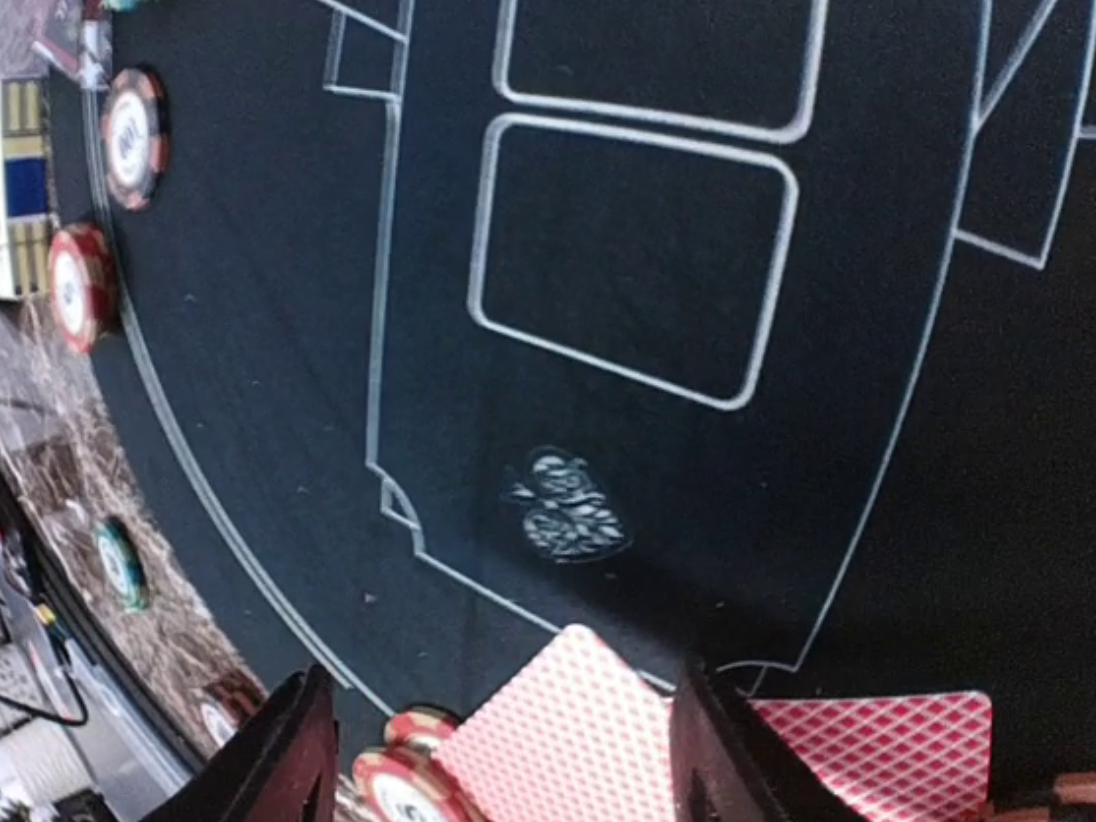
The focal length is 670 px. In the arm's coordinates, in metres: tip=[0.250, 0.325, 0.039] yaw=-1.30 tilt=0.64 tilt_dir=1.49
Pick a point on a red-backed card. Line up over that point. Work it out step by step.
Red-backed card: at (569, 738)
Going straight down, the gripper lands at: (571, 641)
Gap right in the picture ≈ 0.001 m
Gap up in the picture ≈ -0.024 m
Picture right, in the arm's axes = (cos(yaw), sin(yaw)) = (cos(-1.30), sin(-1.30)) = (0.267, -0.964)
Picture up, in the arm's axes = (-sin(yaw), cos(yaw)) = (0.964, 0.267)
Move = gap right × picture right + gap up × picture up = 0.001 × (0.267, -0.964) + (-0.024) × (0.964, 0.267) = (-0.023, -0.007) m
New position = tip + move = (0.250, 0.325) + (-0.023, -0.007) = (0.227, 0.318) m
Length of the move = √((-0.023)² + (-0.007)²) = 0.024 m
Lined up before the move (within 0.02 m)? 0.024 ≥ 0.02, so no
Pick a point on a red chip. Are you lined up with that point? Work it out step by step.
Red chip: at (406, 801)
Going straight down, the gripper lands at: (571, 641)
Gap right in the picture ≈ -0.040 m
Gap up in the picture ≈ -0.065 m
Picture right, in the arm's axes = (cos(yaw), sin(yaw)) = (cos(-1.30), sin(-1.30)) = (0.267, -0.964)
Picture up, in the arm's axes = (-sin(yaw), cos(yaw)) = (0.964, 0.267)
Move = gap right × picture right + gap up × picture up = -0.040 × (0.267, -0.964) + (-0.065) × (0.964, 0.267) = (-0.073, 0.021) m
New position = tip + move = (0.250, 0.325) + (-0.073, 0.021) = (0.177, 0.346) m
Length of the move = √((-0.073)² + 0.021²) = 0.076 m
Lined up (within 0.02 m)? 0.076 ≥ 0.02, so no
